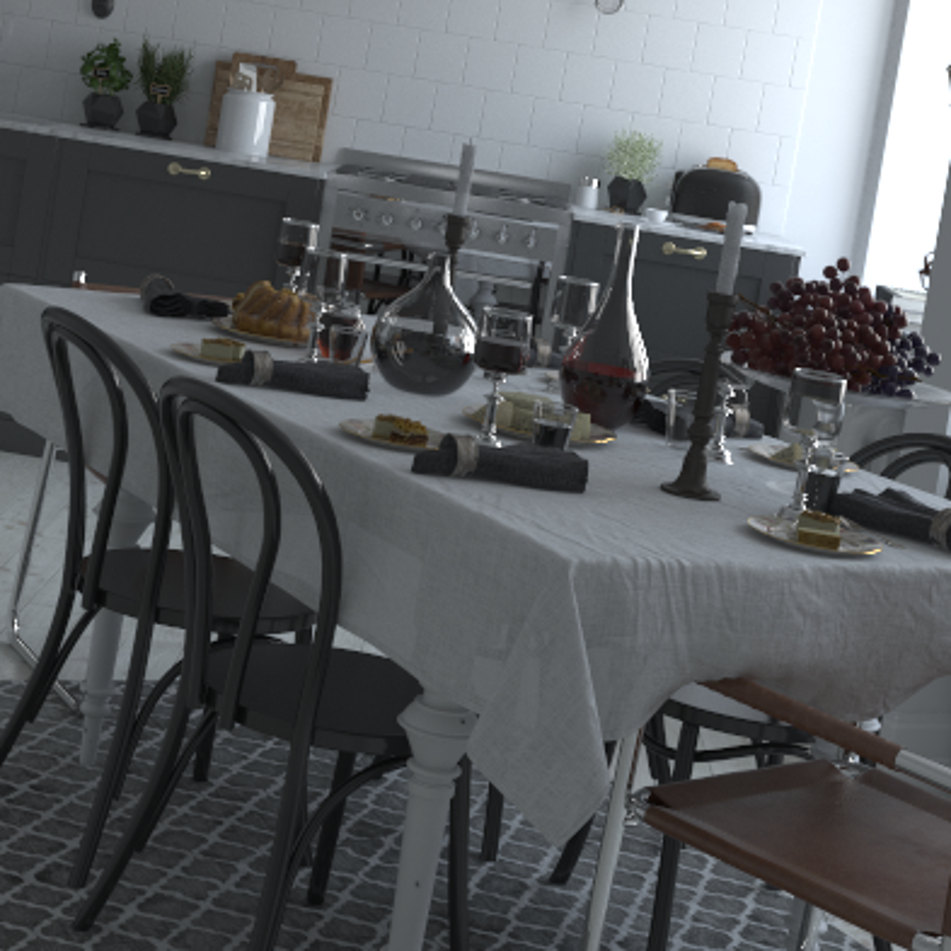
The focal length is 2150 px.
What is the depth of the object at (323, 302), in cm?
375.0
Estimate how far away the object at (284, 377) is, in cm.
351.6
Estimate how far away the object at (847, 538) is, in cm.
291.5
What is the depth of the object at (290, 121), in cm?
724.3
